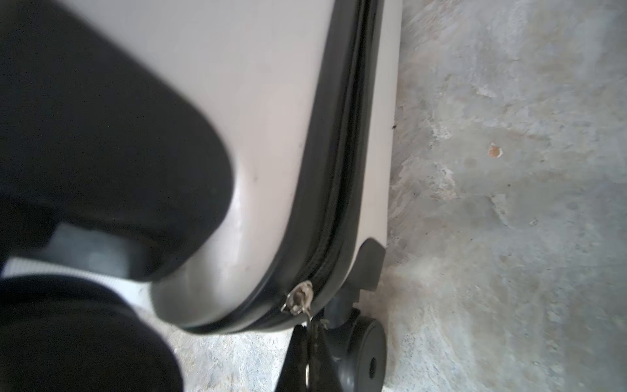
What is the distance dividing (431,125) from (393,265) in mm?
123

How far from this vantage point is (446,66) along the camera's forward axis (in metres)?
0.206

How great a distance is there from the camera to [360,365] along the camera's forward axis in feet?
0.450

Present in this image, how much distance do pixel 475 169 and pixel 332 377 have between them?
181 mm

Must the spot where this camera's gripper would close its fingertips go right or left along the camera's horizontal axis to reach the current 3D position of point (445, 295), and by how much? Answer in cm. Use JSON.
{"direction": "right", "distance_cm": 10.6}

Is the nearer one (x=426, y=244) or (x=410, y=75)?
(x=426, y=244)

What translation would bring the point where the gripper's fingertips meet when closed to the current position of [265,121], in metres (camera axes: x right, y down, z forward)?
(-0.009, -0.073, -0.035)

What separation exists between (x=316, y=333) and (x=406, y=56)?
27.2 centimetres

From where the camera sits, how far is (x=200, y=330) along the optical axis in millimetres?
79

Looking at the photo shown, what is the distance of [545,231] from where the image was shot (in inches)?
5.50

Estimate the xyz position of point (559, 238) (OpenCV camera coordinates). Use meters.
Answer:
(0.159, 0.015, 0.135)

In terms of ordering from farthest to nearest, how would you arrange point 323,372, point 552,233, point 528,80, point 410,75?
1. point 410,75
2. point 528,80
3. point 552,233
4. point 323,372

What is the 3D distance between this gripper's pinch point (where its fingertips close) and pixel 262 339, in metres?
0.178

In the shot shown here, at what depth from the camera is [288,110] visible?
6.4 centimetres

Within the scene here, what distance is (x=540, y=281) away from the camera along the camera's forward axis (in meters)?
0.135

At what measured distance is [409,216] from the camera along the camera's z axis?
189 mm

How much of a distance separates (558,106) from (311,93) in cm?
19.6

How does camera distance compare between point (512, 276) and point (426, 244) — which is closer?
point (512, 276)

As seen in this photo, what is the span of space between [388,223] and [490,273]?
0.077 m

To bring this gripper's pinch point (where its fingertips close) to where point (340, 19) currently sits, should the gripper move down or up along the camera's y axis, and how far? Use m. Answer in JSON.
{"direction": "up", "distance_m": 0.118}

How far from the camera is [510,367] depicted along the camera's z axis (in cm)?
13.2

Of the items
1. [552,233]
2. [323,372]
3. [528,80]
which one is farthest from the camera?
[528,80]

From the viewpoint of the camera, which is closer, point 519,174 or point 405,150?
point 519,174

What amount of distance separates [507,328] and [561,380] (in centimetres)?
2.8

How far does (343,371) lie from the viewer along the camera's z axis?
13.7 centimetres

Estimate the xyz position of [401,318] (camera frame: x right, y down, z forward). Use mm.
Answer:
(79, 79, 173)

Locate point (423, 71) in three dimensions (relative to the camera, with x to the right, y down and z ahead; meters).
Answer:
(0.121, -0.131, 0.219)
